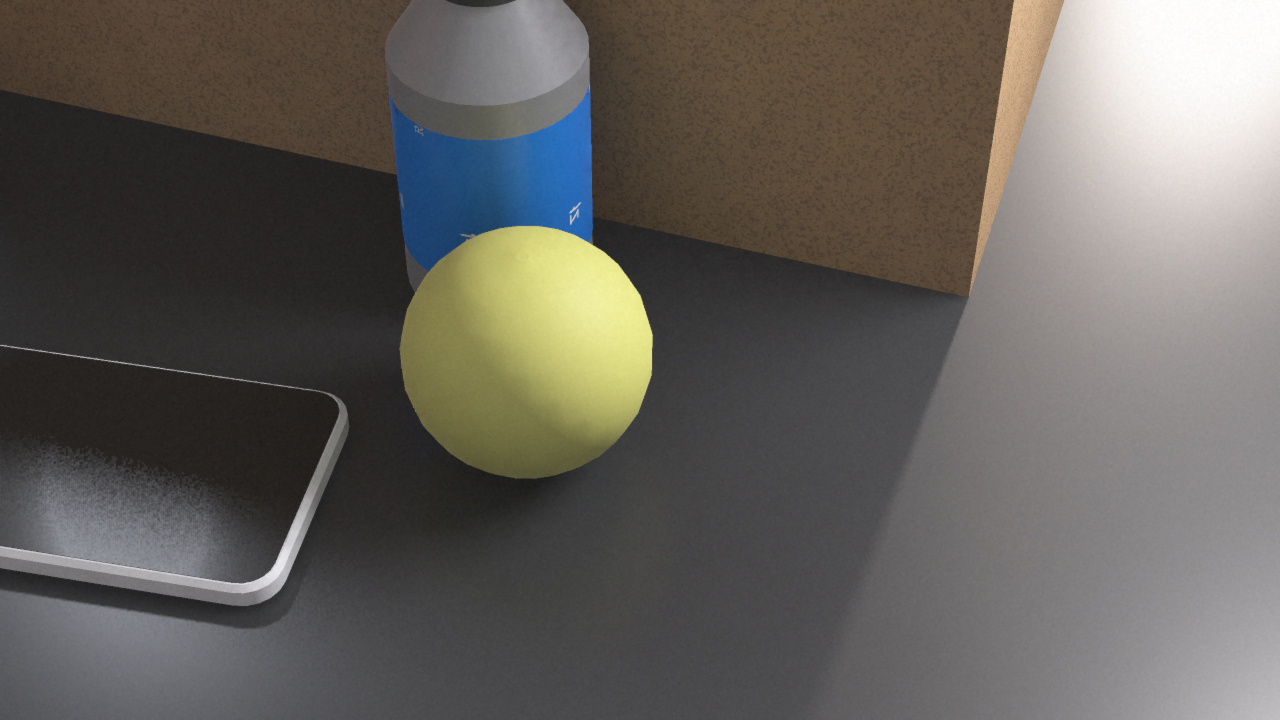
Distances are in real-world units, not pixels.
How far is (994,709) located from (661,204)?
0.198 meters

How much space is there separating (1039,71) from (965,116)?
0.419ft

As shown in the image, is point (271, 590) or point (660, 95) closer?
point (271, 590)

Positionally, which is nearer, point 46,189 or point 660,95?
point 660,95

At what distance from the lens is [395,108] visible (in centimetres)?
55.8

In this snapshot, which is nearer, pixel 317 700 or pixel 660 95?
pixel 317 700

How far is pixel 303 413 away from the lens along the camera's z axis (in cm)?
55.6

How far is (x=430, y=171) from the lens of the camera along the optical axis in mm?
560

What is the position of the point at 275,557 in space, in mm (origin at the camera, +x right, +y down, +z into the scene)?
(-93, 50, 519)

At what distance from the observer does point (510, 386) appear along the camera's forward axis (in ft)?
1.658

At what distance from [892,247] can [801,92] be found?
0.058m

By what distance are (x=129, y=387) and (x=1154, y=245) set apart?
307 mm

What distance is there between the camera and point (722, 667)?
0.504m

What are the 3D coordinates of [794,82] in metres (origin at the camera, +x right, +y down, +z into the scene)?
(0.043, -0.078, 0.572)

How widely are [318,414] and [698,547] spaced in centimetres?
11.1

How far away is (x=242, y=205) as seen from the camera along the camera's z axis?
2.080 ft

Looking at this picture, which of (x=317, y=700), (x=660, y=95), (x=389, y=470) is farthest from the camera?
(x=660, y=95)

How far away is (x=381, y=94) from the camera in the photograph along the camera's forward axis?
0.625 m

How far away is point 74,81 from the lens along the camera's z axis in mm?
664

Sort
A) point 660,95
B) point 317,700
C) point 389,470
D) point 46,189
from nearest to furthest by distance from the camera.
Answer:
point 317,700
point 389,470
point 660,95
point 46,189

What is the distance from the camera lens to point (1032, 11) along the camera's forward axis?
0.596 meters

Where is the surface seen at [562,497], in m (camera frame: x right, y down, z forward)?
(-0.021, 0.037, 0.545)

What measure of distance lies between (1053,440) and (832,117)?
110mm
